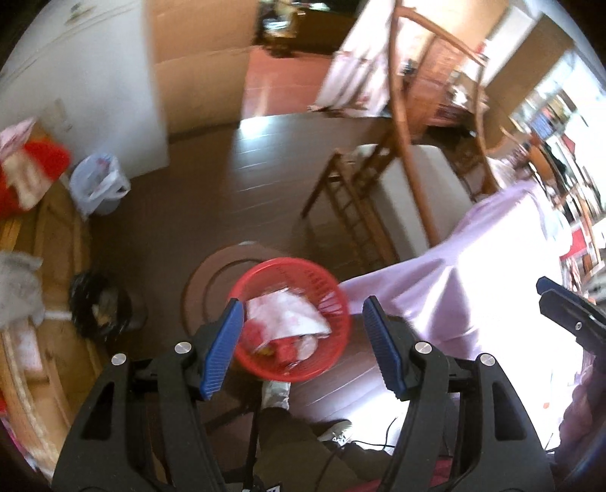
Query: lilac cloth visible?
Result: Yes.
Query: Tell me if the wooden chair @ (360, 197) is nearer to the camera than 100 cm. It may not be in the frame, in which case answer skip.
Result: Yes.
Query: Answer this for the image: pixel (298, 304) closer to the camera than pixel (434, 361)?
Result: No.
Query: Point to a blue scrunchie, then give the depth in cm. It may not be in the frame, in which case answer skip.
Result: skip
